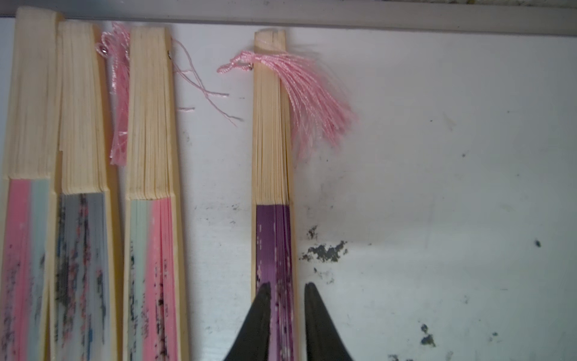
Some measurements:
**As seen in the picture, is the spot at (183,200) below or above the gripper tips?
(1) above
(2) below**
(1)

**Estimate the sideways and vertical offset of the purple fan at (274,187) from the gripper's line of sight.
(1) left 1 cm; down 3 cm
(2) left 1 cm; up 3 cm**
(2)

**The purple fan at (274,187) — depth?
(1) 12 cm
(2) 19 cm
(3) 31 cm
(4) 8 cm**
(1)

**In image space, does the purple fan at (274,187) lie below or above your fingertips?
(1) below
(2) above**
(2)

